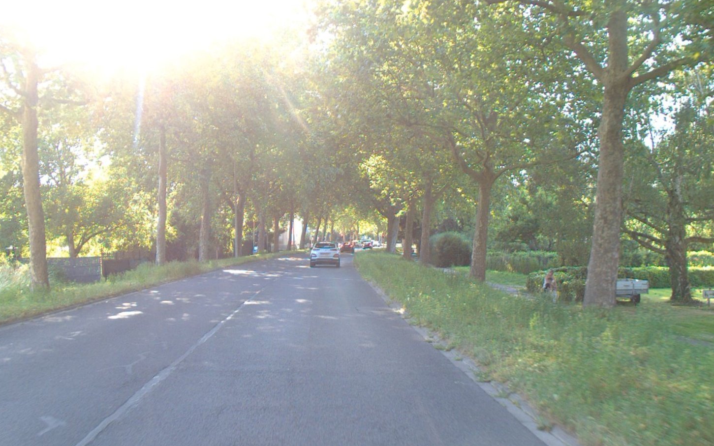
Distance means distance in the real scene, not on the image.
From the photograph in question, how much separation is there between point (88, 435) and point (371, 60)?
19397 mm

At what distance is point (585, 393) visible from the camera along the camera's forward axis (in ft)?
22.6

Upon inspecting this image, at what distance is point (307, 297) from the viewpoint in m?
22.4

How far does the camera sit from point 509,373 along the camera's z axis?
8924mm

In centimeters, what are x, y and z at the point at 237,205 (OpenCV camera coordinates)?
(-1009, -143, 6690)

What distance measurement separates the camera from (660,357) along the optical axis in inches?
335

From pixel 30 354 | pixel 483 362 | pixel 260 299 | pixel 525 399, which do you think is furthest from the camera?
pixel 260 299

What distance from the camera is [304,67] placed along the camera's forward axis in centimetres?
3266

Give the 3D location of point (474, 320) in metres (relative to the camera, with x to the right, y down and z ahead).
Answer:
(2.10, 1.67, 14.24)

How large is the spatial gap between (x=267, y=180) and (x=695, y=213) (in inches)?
2026

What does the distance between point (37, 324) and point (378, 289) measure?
13920 mm

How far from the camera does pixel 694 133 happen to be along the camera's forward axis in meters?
26.0

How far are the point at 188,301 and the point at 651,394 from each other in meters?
14.9

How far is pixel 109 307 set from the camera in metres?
18.5

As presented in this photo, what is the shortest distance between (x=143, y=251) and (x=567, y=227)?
3793 centimetres

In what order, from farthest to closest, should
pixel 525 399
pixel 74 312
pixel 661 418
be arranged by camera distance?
1. pixel 74 312
2. pixel 525 399
3. pixel 661 418

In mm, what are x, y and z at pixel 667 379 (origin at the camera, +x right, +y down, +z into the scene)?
(2891, 1390, 7483)

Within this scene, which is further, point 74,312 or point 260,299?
point 260,299

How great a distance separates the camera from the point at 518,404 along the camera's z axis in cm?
776

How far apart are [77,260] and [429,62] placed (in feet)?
117

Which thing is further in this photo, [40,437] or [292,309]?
[292,309]

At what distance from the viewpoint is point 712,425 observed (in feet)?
17.3
